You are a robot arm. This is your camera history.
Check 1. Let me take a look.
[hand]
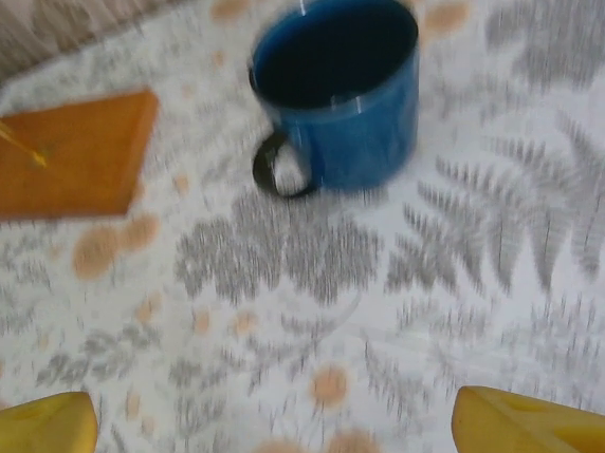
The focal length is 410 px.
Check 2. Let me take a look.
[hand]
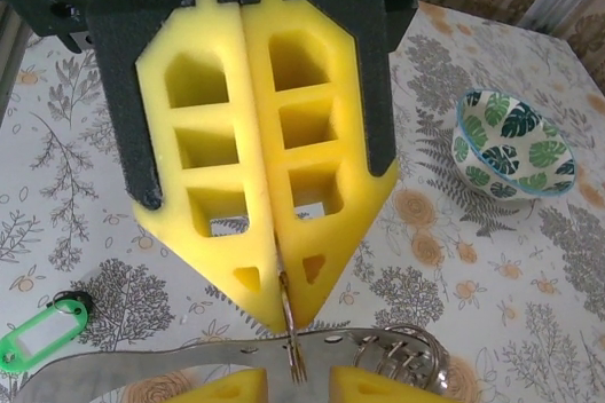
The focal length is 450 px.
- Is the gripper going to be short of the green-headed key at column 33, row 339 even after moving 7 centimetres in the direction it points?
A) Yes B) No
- A
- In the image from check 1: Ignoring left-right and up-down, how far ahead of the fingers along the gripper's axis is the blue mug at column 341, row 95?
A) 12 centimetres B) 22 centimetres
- B
